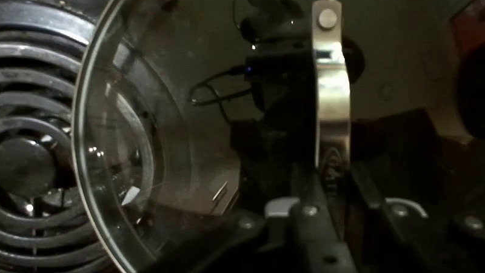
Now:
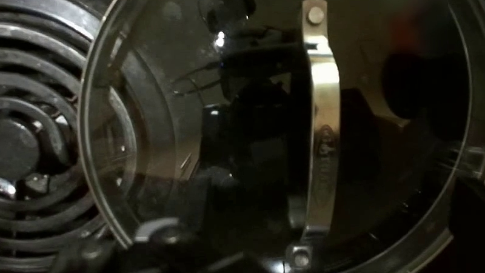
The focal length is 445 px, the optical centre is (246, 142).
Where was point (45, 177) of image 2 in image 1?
[59, 190]
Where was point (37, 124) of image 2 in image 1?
[49, 139]
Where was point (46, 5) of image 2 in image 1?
[54, 21]
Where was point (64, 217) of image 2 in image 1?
[84, 231]
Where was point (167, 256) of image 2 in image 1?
on the gripper
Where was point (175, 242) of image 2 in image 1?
on the gripper
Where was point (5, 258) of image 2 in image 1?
out of view
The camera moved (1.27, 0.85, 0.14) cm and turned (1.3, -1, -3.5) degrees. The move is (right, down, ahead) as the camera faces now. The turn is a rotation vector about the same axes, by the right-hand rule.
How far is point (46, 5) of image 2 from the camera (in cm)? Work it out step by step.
Match in image 1: (54, 21)
Lens distortion: small
With the camera's turn undone = (54, 21) rotated by (-1.3, 1, 3.5) degrees = (72, 22)
Parallax in x = 72 − 46 = 26 px
Pixels from centre = 72 − 246 = -174 px
Depth = (focal length × move right − pixels from centre × move ahead) / parallax = (445 × 1.27 − (-174) × 0.14) / 26 = (565.15 − (-24.36)) / 26 = 589.51 / 26 = 22.7 cm
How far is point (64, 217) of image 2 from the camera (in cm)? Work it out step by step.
Match in image 1: (84, 231)
Lens distortion: small
With the camera's turn undone = (84, 231) rotated by (-1.3, 1, 3.5) degrees = (87, 231)
Parallax in x = 87 − 64 = 23 px
Pixels from centre = 87 − 246 = -159 px
Depth = (focal length × move right − pixels from centre × move ahead) / parallax = (445 × 1.27 − (-159) × 0.14) / 23 = (565.15 − (-22.26)) / 23 = 587.41 / 23 = 25.5 cm
